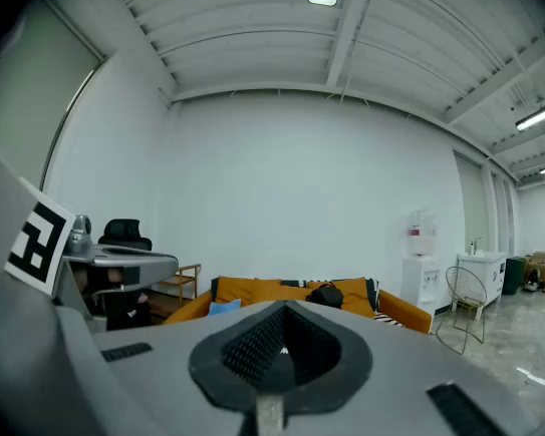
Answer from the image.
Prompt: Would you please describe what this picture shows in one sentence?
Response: A wide-angle view of a white-walled room with an exposed ceiling shows a grey surface and a dark, hollow object up close, with a sofa with orange cushions, a desk, a water dispenser and a wire-framed chair beyond.

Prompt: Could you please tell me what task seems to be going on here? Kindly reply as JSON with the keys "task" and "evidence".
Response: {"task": "unclear", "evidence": "The camera faces a grey surface with a dark, hollow object in front of it, but nothing is plainly being grasped or moved."}

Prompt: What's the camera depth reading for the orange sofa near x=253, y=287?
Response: About 1.09 metres.

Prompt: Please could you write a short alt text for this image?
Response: Fisheye view over a grey surface towards an orange sofa against a tall white wall.

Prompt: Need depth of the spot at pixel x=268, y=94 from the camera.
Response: About 1.53 metres.

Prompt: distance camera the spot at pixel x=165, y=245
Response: About 1.40 metres.

